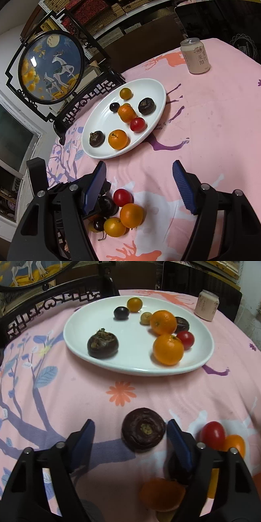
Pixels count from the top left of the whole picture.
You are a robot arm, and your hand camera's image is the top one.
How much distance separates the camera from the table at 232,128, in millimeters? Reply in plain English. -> The depth of the table at 232,128 is 148 millimeters.
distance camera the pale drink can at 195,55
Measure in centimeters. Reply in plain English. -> The range from the camera to the pale drink can at 195,55 is 22.7 centimeters.
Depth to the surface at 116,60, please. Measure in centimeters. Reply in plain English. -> Relative to the camera, the surface at 116,60 sits at a depth of 102.9 centimeters.
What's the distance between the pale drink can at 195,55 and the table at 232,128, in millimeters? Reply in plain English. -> Measured point to point, the pale drink can at 195,55 and the table at 232,128 are 195 millimeters apart.
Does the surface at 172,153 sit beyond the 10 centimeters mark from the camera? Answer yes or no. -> yes
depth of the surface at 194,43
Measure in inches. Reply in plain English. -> In this image, the depth of the surface at 194,43 is roughly 8.2 inches.
